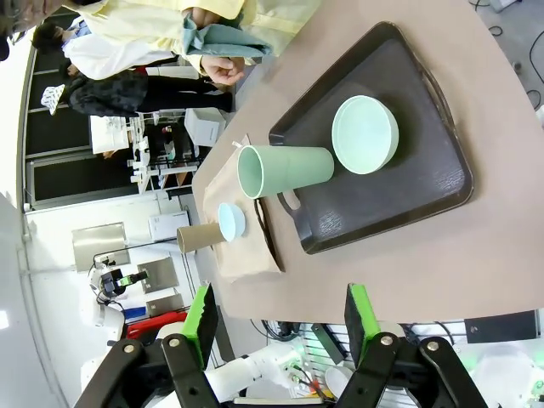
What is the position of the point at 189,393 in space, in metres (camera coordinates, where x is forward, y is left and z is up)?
(0.077, 0.024, -0.054)

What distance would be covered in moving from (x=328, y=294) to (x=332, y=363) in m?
0.401

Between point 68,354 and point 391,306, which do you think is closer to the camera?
point 391,306

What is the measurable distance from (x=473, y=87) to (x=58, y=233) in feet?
14.723

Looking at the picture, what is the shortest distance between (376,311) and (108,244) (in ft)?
13.385

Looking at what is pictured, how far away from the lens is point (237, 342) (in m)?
3.656

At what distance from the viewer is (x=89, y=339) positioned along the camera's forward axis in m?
3.346

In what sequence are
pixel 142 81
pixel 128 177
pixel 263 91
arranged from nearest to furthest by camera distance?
pixel 263 91, pixel 142 81, pixel 128 177

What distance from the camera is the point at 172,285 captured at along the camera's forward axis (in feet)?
13.532

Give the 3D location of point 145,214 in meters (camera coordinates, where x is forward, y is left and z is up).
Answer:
(4.128, 1.793, -0.067)

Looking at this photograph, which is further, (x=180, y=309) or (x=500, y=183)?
(x=180, y=309)

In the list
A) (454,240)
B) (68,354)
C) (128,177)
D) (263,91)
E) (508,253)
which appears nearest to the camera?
(508,253)

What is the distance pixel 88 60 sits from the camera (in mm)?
1447

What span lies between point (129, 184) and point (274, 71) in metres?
3.961

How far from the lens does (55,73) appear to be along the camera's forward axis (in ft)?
12.405

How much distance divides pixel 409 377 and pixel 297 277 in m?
0.645

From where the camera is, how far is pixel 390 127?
37.9cm

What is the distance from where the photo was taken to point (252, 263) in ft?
2.860

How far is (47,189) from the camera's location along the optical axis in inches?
137.04

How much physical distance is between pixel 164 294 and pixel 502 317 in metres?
4.217

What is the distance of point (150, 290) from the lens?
3954 millimetres

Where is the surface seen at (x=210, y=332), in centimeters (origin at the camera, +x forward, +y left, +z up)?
(12.5, 2.7, -5.3)

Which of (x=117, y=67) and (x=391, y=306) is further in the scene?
(x=117, y=67)
